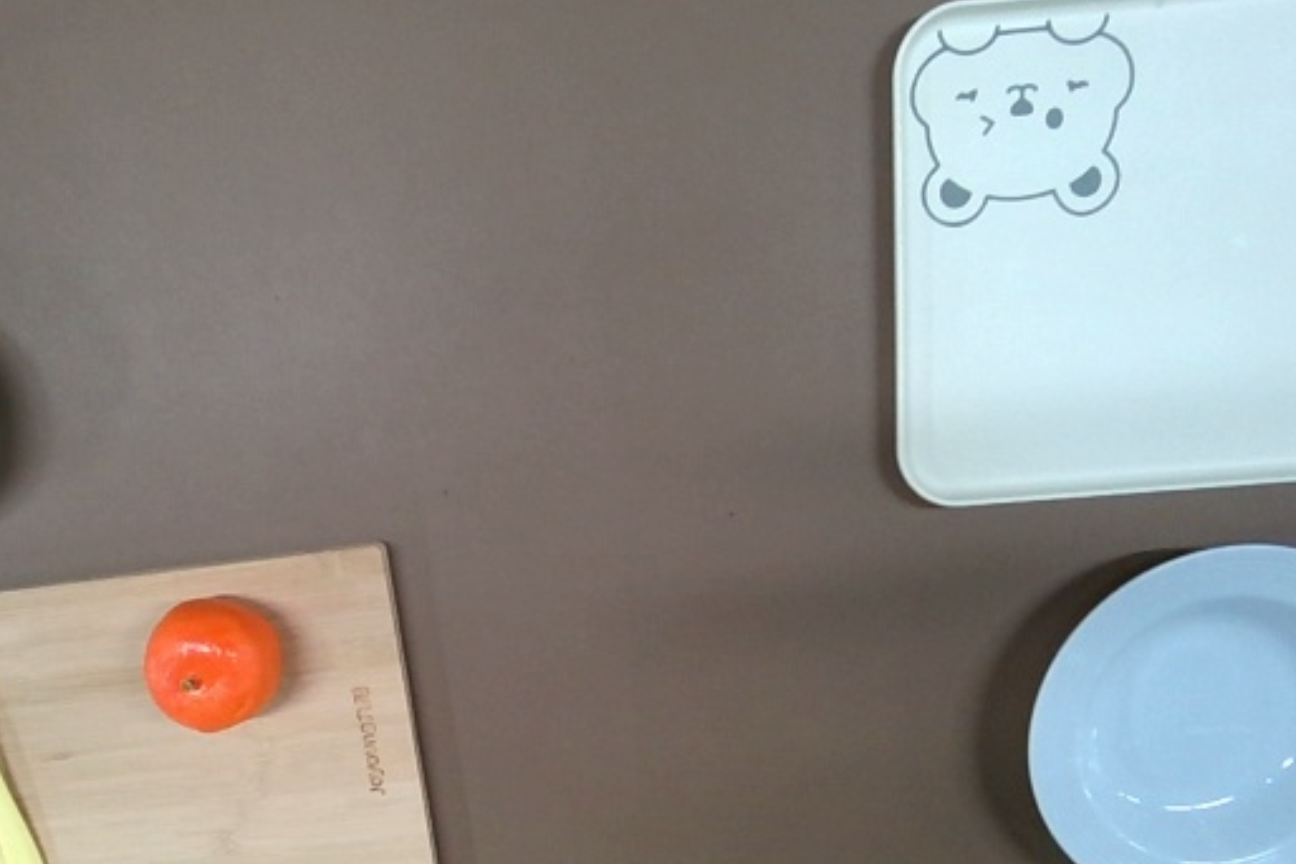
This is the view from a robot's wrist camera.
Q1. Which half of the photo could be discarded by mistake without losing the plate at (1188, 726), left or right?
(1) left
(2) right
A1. 1

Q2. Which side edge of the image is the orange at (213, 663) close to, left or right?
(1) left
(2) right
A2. 1

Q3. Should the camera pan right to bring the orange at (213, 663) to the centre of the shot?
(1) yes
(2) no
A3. 2

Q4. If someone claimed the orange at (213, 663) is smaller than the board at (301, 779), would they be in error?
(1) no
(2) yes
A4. 1

